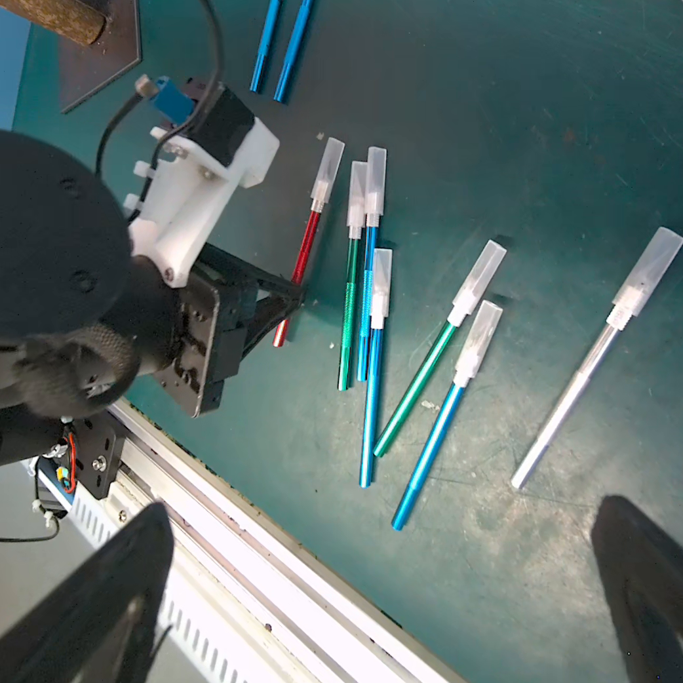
- What vertical jog, in the gripper's frame, puts the fingertips in line with the translucent cap at 331,156, in inches?
- up by 0.9 inches
- How far laterally do the gripper fingers have to travel to be aligned with the whitish protective cap at 472,290, in inches?
- right by 2.1 inches
- how far ahead of the gripper tips is the translucent cap at 331,156 along its axis
(Unit: inches)
- approximately 9.9 inches
- How far does the hand have to reach forward to get level with the whitish protective cap at 472,290, in inches?
- approximately 6.3 inches
- Which direction and how far sideways to align the fingertips with the translucent cap at 331,156, in inches?
- left by 1.3 inches
